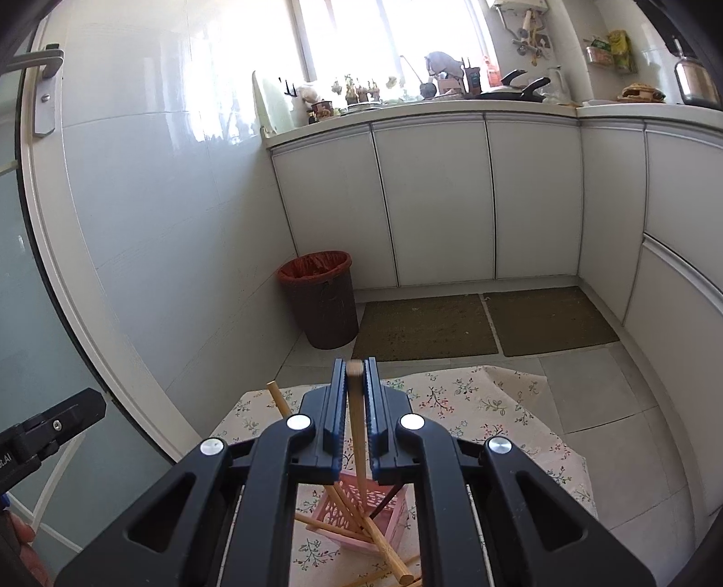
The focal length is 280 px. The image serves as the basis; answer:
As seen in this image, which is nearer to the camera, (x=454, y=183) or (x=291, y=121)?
(x=454, y=183)

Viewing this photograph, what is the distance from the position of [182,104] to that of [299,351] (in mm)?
925

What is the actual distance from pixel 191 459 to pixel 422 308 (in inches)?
42.97

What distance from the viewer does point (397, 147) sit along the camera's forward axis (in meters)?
0.870

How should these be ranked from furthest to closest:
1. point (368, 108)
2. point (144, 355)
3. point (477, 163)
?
point (368, 108), point (477, 163), point (144, 355)

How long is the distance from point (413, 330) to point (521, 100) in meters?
1.004

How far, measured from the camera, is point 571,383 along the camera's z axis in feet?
2.028

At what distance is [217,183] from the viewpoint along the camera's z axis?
26.70 inches

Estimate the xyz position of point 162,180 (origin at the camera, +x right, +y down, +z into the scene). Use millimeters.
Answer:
(-452, -263, 486)

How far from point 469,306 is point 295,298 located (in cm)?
66.3

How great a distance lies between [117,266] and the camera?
385 mm

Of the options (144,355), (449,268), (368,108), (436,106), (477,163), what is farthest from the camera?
(368,108)

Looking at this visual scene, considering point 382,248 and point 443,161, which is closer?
point 443,161

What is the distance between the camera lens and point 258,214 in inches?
34.84

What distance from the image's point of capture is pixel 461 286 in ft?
3.659

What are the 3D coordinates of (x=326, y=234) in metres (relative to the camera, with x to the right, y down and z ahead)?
(-0.135, -0.232, 1.082)

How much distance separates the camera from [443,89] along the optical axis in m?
1.120

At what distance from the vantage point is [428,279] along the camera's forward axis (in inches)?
43.57

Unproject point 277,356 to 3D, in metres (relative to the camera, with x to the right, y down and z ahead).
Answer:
(-0.296, 0.221, 0.948)

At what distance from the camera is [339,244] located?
1095mm

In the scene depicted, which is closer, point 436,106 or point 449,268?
point 436,106

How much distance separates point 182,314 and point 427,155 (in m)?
0.881

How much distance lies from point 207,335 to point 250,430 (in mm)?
321
